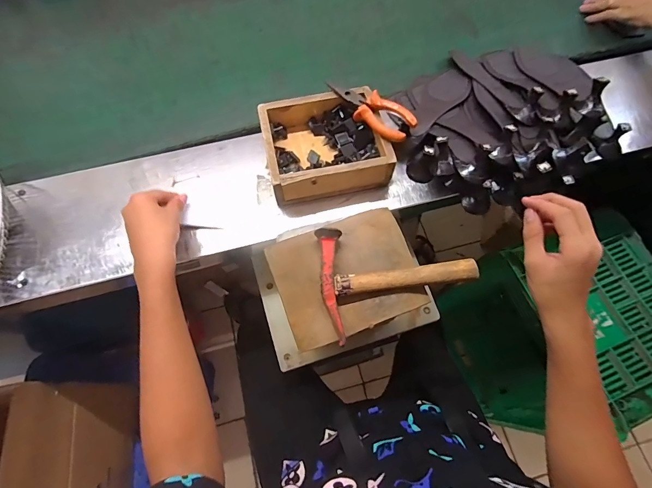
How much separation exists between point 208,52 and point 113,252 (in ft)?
1.54

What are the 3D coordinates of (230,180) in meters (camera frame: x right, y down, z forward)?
(-0.153, -0.103, 0.568)

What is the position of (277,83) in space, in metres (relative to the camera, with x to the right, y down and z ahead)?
(-0.097, -0.325, 0.715)

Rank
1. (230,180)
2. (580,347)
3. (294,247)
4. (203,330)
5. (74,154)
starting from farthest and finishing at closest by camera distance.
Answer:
(203,330) → (74,154) → (230,180) → (294,247) → (580,347)

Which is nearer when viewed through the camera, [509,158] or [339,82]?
[509,158]

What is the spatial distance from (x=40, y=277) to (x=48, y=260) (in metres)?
0.03

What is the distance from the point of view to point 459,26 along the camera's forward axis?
70.3cm

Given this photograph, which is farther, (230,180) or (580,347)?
(230,180)

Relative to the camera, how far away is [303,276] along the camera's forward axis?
0.48 meters

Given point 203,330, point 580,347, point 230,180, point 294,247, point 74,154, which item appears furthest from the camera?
point 203,330

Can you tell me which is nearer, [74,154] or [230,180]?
[230,180]

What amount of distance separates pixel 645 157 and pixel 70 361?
4.690 feet

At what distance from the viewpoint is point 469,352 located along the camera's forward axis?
1.22 m

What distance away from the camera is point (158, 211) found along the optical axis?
17.70 inches

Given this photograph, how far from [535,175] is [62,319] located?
1.18 metres

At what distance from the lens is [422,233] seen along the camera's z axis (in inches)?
55.60

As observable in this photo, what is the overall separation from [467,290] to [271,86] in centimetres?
90.6

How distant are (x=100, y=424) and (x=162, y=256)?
1.898ft

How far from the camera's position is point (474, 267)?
462 millimetres

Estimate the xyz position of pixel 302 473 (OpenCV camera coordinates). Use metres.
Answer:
(-0.031, 0.303, 0.468)

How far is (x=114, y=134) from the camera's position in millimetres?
668

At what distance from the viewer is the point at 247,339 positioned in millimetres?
769

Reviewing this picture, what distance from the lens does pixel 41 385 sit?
0.60 m
